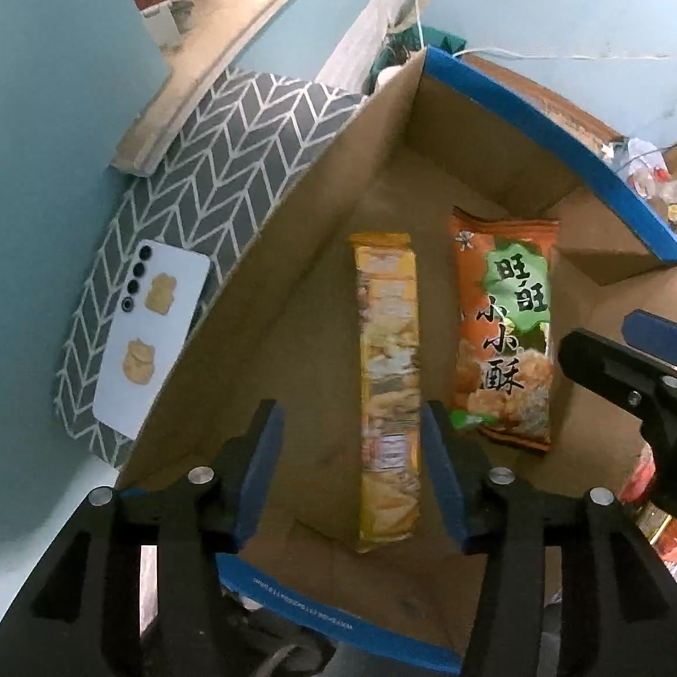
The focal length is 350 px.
Sliding the long yellow foil snack packet at column 389, row 390 straight sideways in the image until it meets the green badge, which direction would it travel: left or right?
Options: left | right
right

If you read the image row by row starting at the top edge, which of the green badge or the long yellow foil snack packet at column 389, row 390 comes up first?
Options: the long yellow foil snack packet | the green badge
the green badge

Measuring each object's horizontal distance from the right edge of the image, which is closer, the green badge or the long yellow foil snack packet at column 389, row 390?
Options: the long yellow foil snack packet | the green badge
the green badge

